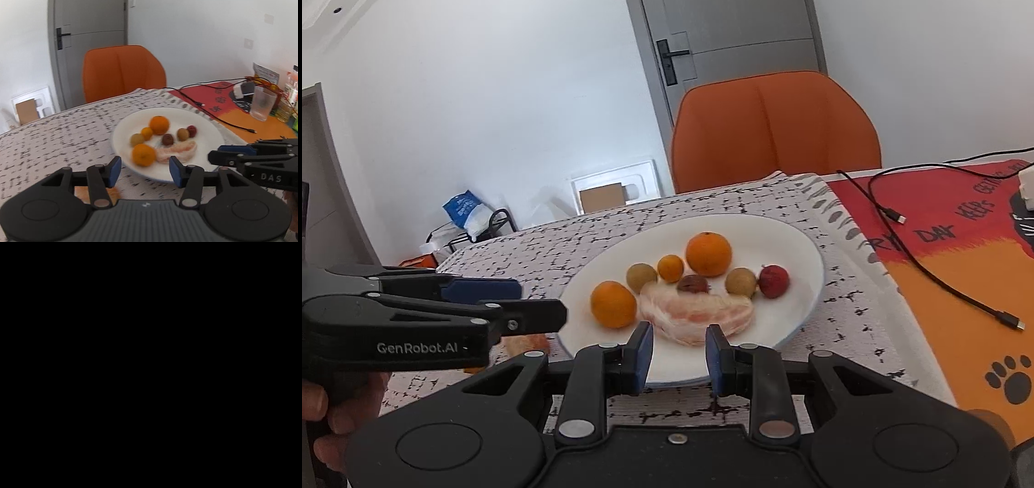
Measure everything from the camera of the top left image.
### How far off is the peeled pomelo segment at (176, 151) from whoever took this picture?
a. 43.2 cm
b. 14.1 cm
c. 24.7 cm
c

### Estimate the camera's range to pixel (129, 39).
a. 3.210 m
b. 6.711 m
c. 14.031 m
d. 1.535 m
d

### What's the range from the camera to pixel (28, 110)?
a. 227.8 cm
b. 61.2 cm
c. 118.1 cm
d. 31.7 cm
c

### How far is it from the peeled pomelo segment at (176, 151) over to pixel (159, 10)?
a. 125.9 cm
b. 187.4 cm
a

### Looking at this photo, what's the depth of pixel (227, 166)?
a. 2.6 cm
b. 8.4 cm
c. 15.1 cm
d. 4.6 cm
c

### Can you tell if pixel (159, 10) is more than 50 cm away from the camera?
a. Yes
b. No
a

